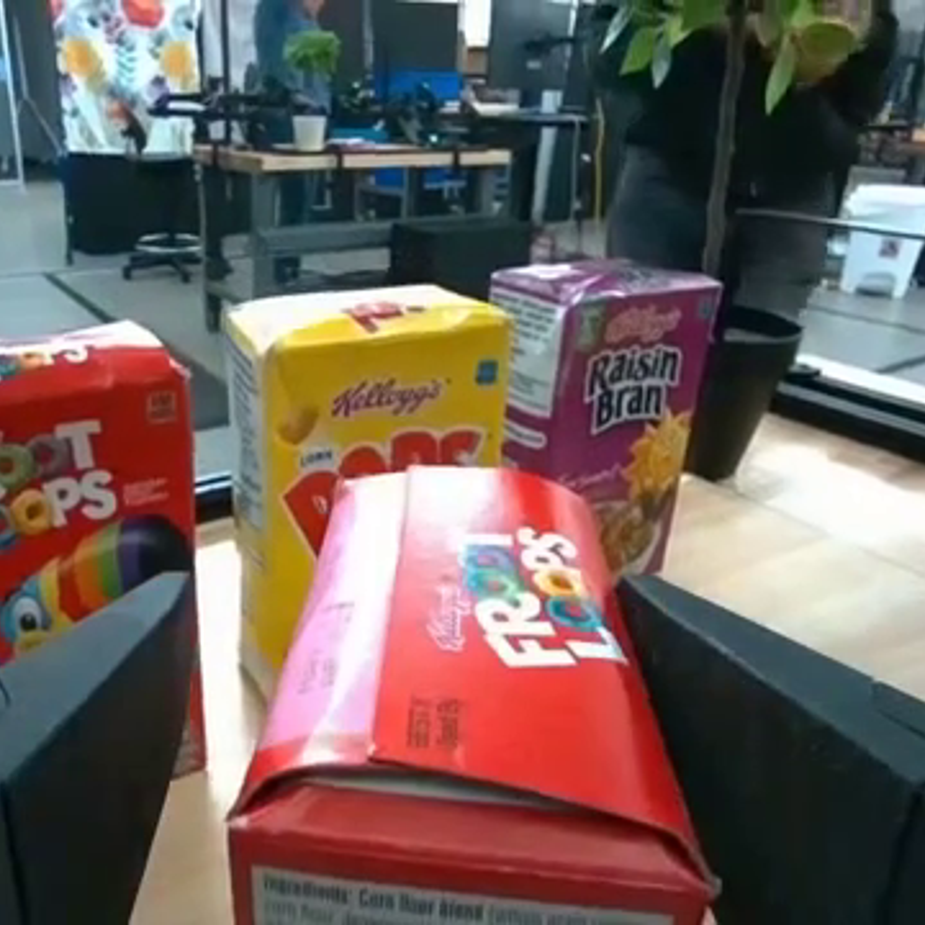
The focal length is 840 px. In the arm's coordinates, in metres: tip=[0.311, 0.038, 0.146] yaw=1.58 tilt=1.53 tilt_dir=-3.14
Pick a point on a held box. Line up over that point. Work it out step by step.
Held box: at (463, 641)
Where the gripper would land: (416, 614)
Offset right in the image ≈ 0.003 m
Offset up in the image ≈ -0.020 m
Image right, in the arm's axes = (cos(yaw), sin(yaw)) = (cos(1.58), sin(1.58)) = (-0.009, 1.000)
Image up, in the arm's axes = (-sin(yaw), cos(yaw)) = (-1.000, -0.009)
Move = offset right × image right + offset up × image up = 0.003 × (-0.009, 1.000) + (-0.020) × (-1.000, -0.009) = (0.020, 0.003) m
Target = tip + move = (0.311, 0.038) + (0.020, 0.003) = (0.331, 0.041) m
Length of the move = √(0.020² + 0.003²) = 0.02022 m
Lined up before the move (within 0.02 m)? 0.02022 ≥ 0.02, so no
